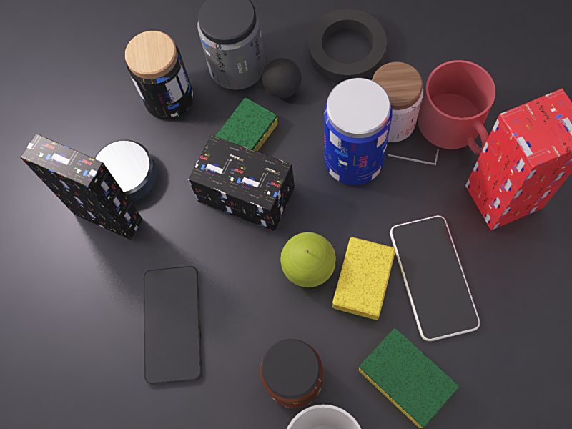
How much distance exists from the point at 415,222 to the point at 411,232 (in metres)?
0.016

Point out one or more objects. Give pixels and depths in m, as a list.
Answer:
- mug (457,99): 0.995 m
- box (523,159): 0.753 m
- jar (232,42): 0.915 m

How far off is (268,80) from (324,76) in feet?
0.309

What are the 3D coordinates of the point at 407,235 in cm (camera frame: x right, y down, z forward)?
(16.2, 2.8, 92.1)

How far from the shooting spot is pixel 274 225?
3.028ft

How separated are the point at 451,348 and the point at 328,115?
33.0cm

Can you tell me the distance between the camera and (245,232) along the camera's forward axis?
3.095 feet

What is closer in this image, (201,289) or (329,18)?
(201,289)

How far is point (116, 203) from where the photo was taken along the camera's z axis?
0.862 m

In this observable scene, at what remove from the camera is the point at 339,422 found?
81.0 centimetres

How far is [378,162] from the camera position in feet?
3.003

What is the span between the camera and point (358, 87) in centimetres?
84.0

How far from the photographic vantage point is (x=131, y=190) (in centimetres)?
93.8

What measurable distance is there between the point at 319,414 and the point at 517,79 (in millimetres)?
558

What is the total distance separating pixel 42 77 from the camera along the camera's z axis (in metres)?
1.049

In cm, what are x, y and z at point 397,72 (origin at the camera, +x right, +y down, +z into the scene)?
(14.4, -18.4, 89.9)

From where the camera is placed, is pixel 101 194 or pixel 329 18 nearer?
pixel 101 194

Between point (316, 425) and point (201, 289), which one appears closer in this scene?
point (316, 425)
